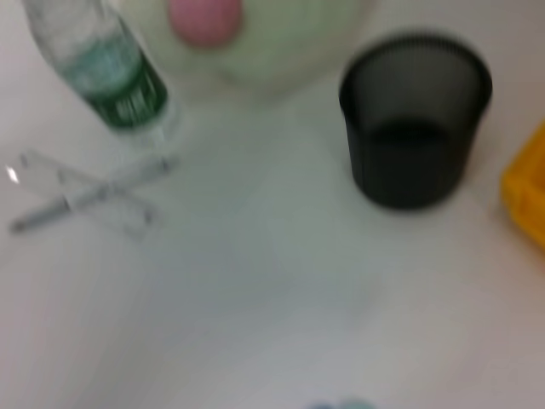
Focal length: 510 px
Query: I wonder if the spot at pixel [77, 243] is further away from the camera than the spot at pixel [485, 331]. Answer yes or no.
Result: Yes.
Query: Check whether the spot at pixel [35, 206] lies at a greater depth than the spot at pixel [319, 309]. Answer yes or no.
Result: Yes.
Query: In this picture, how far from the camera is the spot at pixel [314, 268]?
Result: Approx. 36.7 centimetres.
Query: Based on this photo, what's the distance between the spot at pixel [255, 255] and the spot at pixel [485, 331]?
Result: Approx. 16.3 centimetres.
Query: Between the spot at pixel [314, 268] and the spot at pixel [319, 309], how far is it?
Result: Approx. 2.9 centimetres.
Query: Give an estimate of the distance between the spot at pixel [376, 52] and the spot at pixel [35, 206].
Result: Approx. 30.7 centimetres.
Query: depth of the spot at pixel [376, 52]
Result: Approx. 31.5 centimetres.
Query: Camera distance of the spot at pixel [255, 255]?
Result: Approx. 38.0 centimetres.
